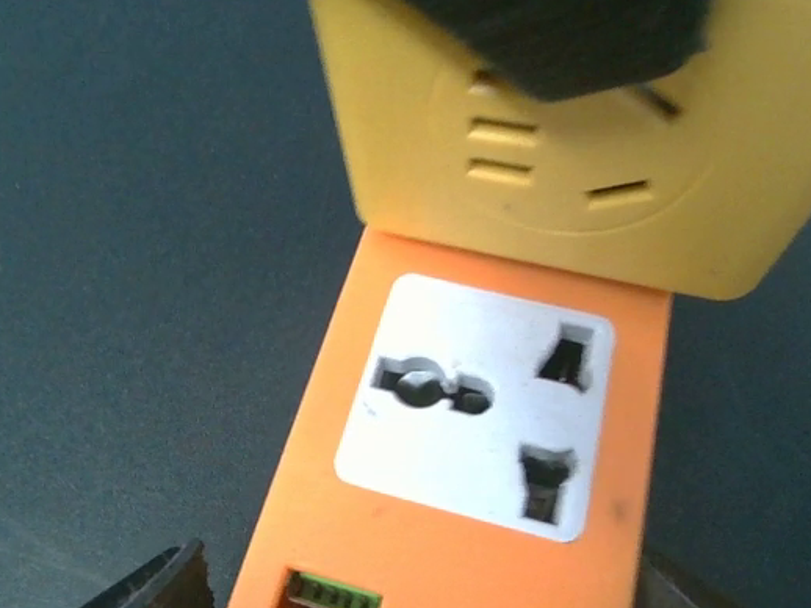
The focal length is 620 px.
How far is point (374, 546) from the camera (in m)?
0.08
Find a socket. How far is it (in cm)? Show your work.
Location: (473, 420)
Edge pixels: (364, 375), (598, 433)
Size in pixels = √((598 − 364)² + (433 − 375)²) = 241 px
Real size ≈ 3.3 cm
Depth = focal length × real size / size in pixels = 620 × 3.3 / 241 = 8.5 cm
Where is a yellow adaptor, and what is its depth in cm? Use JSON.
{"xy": [675, 184], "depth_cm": 6.6}
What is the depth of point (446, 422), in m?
0.08
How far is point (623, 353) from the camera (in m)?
0.09
